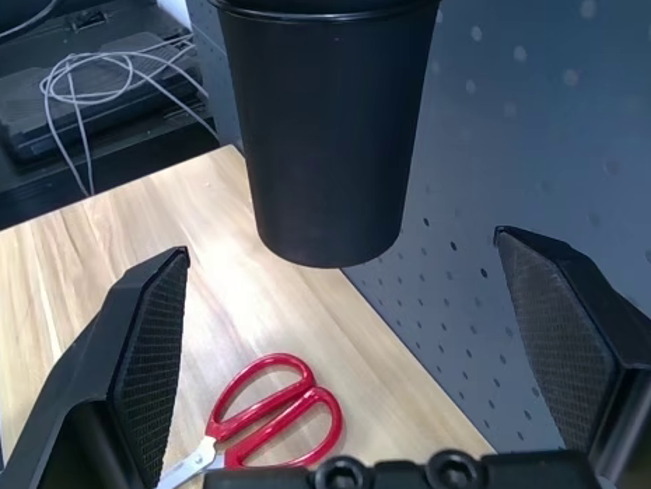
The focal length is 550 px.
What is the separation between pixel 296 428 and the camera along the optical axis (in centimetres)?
38.3

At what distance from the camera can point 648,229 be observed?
7.84 inches

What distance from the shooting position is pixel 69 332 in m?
0.448

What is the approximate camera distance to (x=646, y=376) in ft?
0.266

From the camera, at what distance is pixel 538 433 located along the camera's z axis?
0.323m

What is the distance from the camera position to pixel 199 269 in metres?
0.496

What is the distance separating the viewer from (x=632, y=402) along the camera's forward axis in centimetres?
8.4
